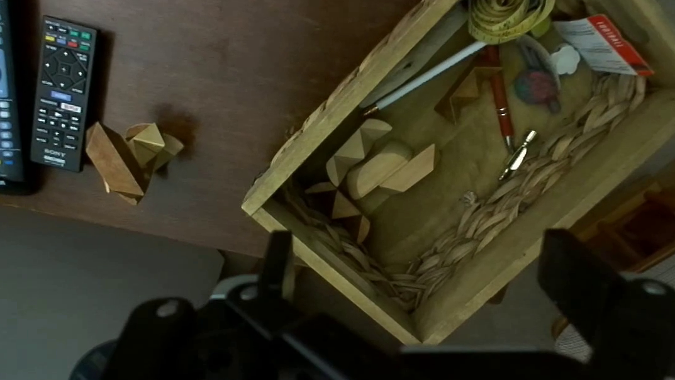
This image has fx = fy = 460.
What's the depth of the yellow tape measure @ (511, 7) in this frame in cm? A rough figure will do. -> approx. 37 centimetres
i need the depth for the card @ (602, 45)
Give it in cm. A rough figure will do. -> approx. 37 centimetres
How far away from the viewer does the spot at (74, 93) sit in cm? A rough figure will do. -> approx. 40 centimetres
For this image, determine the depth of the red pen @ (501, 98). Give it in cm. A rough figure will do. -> approx. 42 centimetres
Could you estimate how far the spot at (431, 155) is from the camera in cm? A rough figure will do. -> approx. 43 centimetres
